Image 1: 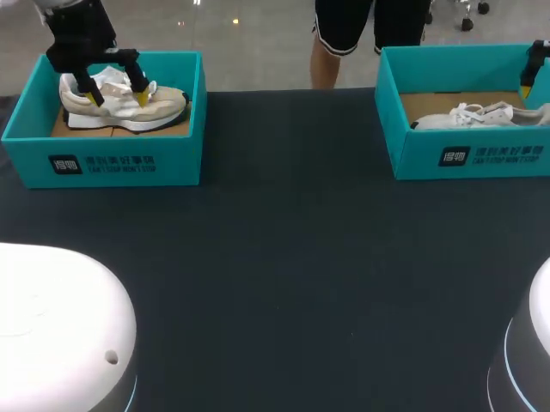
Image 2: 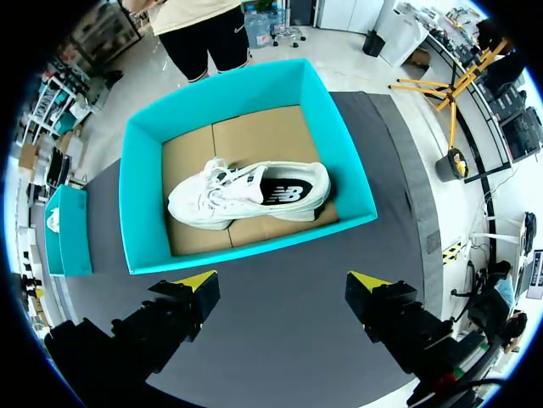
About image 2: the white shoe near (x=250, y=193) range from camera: 22 cm
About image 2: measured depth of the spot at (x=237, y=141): 35 cm
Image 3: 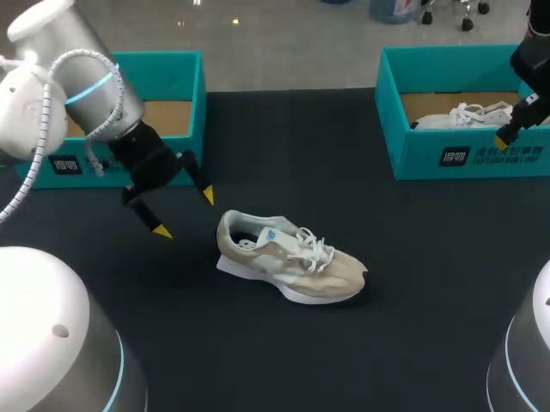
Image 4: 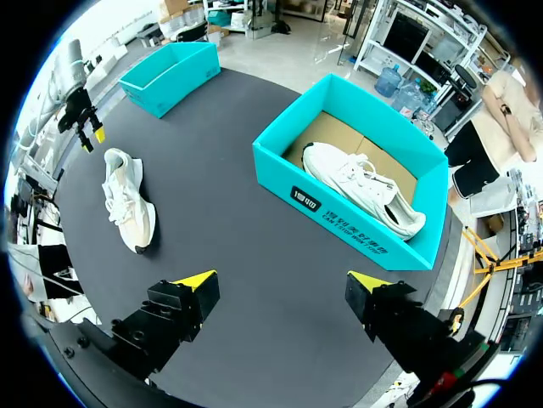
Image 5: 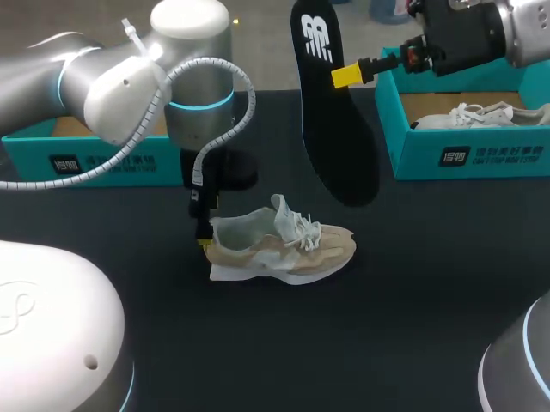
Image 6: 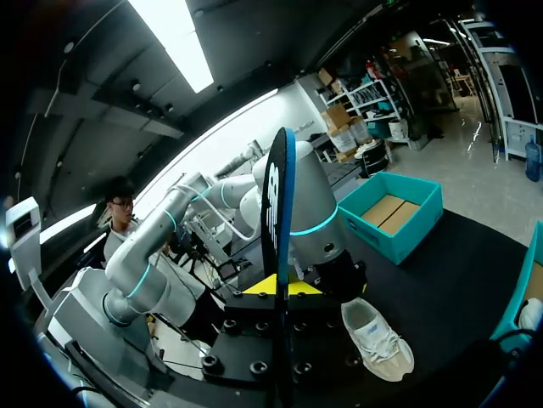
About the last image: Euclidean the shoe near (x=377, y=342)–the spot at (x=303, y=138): 483 cm
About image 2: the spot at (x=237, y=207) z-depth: 23 cm
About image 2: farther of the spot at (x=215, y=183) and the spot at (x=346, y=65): The spot at (x=346, y=65)
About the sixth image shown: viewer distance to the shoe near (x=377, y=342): 27 cm
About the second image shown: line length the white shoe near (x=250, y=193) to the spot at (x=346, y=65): 199 cm
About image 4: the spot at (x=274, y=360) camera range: 28 cm
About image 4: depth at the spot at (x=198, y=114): 44 cm
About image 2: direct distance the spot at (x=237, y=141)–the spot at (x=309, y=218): 22 cm
